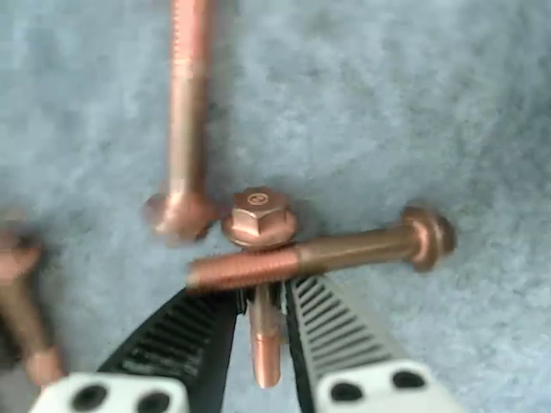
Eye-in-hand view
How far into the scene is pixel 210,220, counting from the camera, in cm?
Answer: 11.3 centimeters
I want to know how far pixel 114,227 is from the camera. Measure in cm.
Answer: 12.4 centimeters
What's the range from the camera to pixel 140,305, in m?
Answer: 0.138 meters
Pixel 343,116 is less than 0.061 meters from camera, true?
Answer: nope
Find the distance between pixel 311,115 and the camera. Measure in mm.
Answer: 111 millimeters
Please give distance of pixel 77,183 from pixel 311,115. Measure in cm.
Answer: 7.2 centimeters
